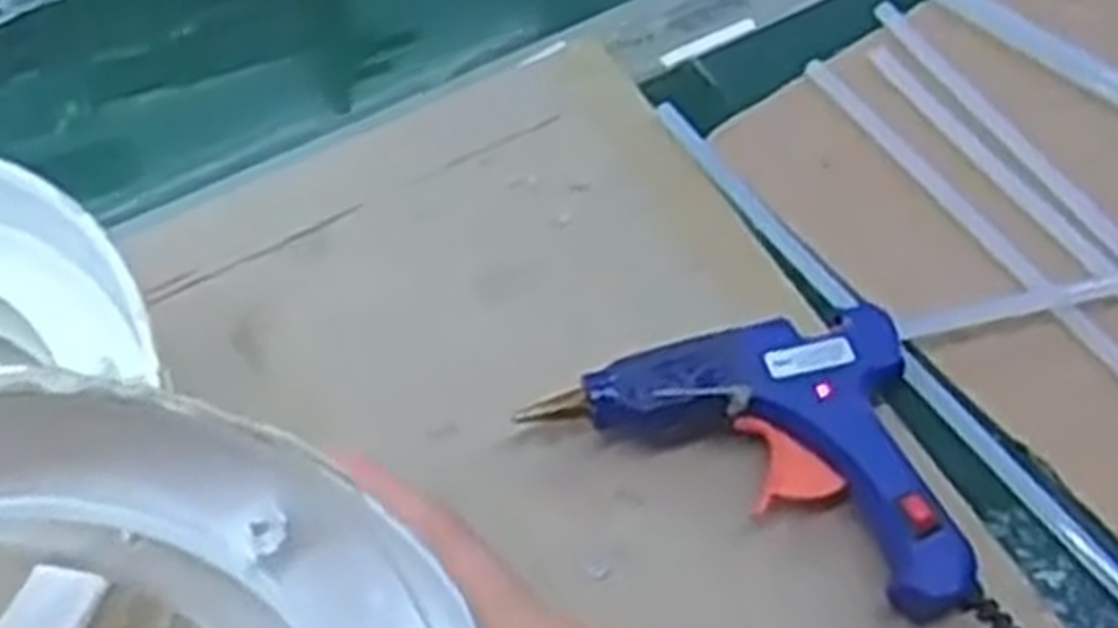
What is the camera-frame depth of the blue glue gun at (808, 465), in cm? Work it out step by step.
Opposite edges: (561, 394), (973, 603)
Real size parallel to the image plane ~ 15.2 cm
Size in pixels = sqrt((973 - 561)**2 + (603 - 394)**2) = 462 px
Focal length ~ 1420 px
Depth = focal length * real size / size in pixels = 1420 * 15.2 / 462 = 46.7 cm
